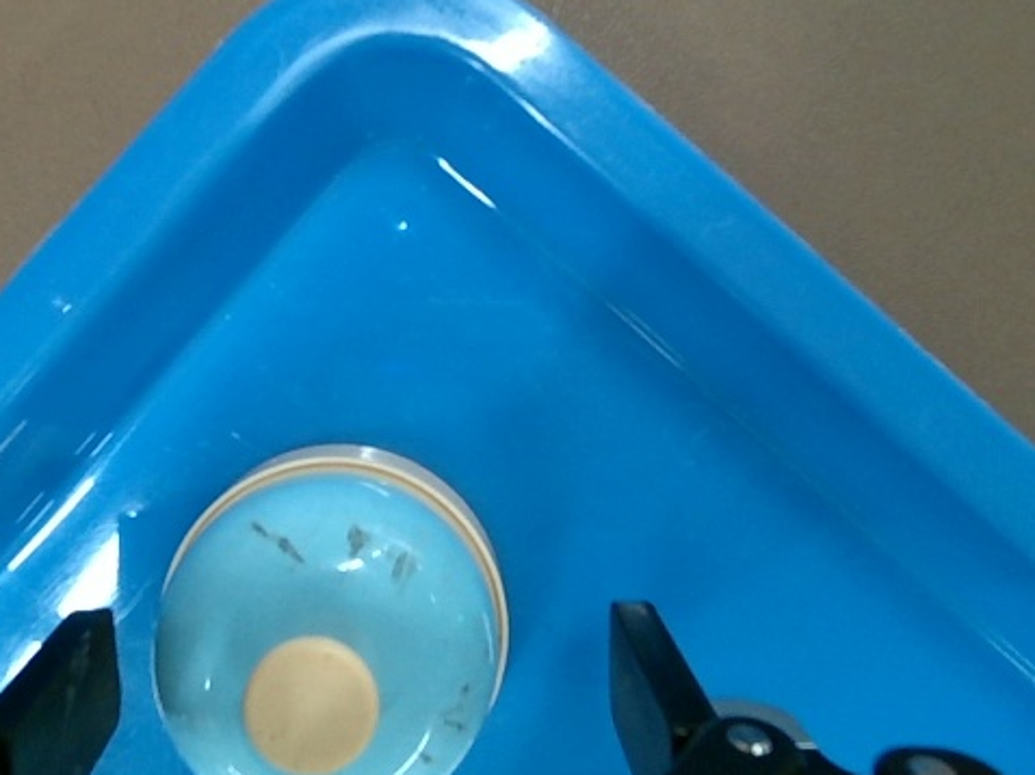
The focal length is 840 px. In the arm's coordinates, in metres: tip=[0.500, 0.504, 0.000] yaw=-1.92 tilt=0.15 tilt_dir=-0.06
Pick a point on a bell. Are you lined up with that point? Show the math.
Bell: pixel (332, 659)
Spot straight below the gripper: (363, 620)
Gap right in the image ~ -0.001 m
Gap up in the image ~ 0.007 m, after correcting for the viewing angle (in raw pixels, the point is below the landing spot)
Image right, in the arm's axes = (cos(yaw), sin(yaw)) = (cos(-1.92), sin(-1.92)) = (-0.342, -0.940)
Image up, in the arm's axes = (-sin(yaw), cos(yaw)) = (0.940, -0.342)
Move = gap right * image right + gap up * image up = -0.001 * (-0.342, -0.940) + 0.007 * (0.940, -0.342) = (0.007, -0.001) m
New position = tip + move = (0.500, 0.504) + (0.007, -0.001) = (0.507, 0.503) m
Length of the move = sqrt(0.007**2 + (-0.001)**2) = 0.007 m
Lined up (within 0.02 m)? 0.007 < 0.02, so yes
